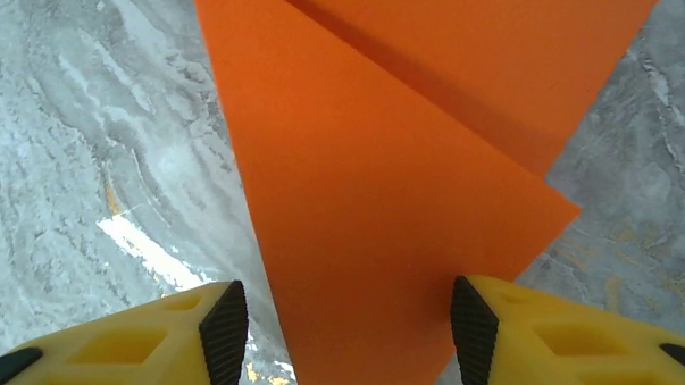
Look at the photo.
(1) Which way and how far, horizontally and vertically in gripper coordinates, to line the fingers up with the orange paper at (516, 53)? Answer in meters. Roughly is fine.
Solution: right: 0.04 meters / up: 0.04 meters
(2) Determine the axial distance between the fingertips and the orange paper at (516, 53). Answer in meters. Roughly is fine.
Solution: 0.03 meters
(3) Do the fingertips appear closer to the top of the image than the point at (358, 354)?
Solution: yes
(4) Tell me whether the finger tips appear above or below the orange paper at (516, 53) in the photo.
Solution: below
